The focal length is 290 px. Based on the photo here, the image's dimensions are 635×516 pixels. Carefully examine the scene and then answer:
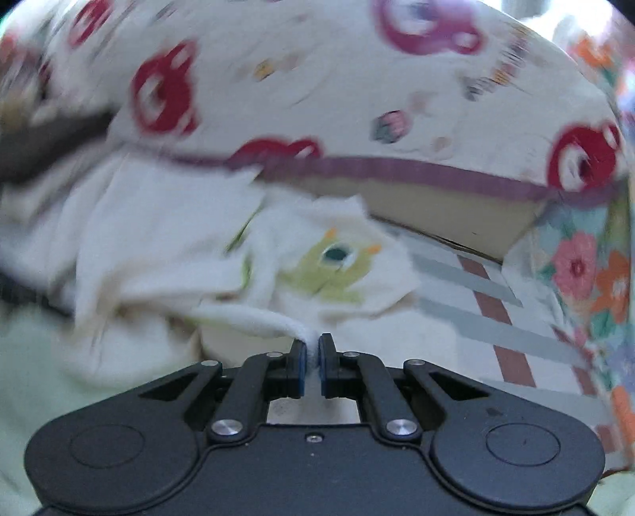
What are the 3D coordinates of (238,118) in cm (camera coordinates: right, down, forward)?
(-15.0, -32.5, 55.0)

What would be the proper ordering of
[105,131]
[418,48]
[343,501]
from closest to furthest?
[343,501], [418,48], [105,131]

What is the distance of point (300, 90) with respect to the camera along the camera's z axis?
50.1 cm

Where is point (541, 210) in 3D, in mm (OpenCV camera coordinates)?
(517, -135, 488)

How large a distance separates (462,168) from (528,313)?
0.306 metres

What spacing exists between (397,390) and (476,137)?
57.9cm

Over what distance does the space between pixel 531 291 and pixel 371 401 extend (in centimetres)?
59.1

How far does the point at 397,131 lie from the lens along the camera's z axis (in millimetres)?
502

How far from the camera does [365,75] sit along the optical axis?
46.2cm

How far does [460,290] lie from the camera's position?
415mm

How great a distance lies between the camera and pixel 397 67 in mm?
441

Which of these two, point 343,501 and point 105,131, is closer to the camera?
point 343,501

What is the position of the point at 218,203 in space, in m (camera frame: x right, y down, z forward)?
(-0.130, -0.098, 0.402)

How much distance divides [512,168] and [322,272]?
0.474 m

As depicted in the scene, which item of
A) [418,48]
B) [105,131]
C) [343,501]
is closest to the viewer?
[343,501]

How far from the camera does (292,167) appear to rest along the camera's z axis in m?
0.581

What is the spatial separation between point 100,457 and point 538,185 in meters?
0.707

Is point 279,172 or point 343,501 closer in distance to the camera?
point 343,501

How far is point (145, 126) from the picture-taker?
1.924 feet

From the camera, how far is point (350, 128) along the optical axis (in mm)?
520

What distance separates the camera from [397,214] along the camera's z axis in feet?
1.911

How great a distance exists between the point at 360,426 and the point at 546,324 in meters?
0.543
